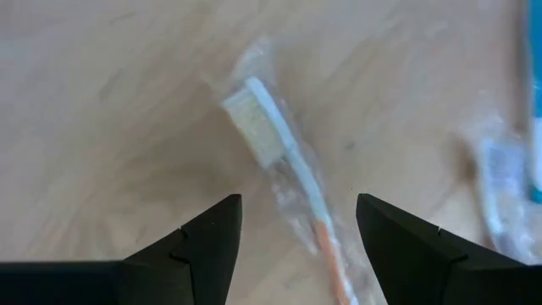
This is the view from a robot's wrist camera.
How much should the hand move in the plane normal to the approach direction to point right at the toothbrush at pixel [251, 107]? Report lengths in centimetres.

1.9 left and 3.6 up

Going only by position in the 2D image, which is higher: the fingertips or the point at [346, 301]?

the fingertips

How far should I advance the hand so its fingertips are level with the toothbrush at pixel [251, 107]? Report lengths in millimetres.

12

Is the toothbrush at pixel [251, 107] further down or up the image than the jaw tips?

up

